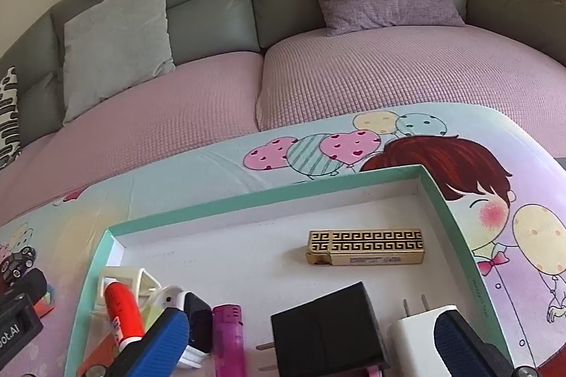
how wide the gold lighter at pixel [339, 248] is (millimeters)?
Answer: It's about 24 mm across.
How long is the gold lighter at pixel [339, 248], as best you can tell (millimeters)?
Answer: I make the gold lighter at pixel [339, 248] about 80 mm.
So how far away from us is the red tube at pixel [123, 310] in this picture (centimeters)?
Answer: Around 14.9 cm.
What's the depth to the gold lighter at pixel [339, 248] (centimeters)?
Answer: The gold lighter at pixel [339, 248] sits about 19.8 cm away.
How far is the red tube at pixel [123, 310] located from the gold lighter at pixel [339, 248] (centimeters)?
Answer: The distance is about 14.7 cm.
